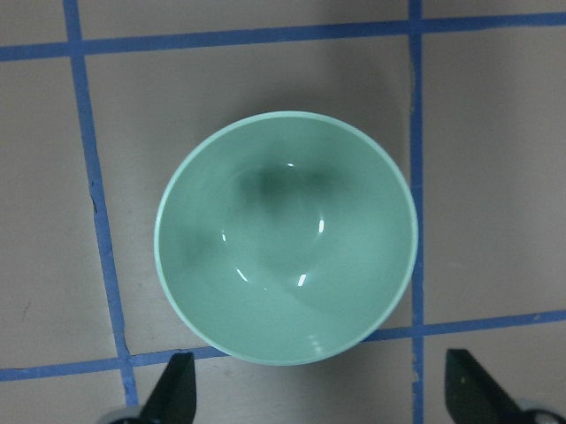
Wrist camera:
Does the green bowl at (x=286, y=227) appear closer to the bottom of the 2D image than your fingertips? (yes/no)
no

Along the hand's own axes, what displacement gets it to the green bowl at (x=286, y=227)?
left: 1.3 cm, up: 3.0 cm and forward: 15.1 cm

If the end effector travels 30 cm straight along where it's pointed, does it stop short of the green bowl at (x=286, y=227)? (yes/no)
no

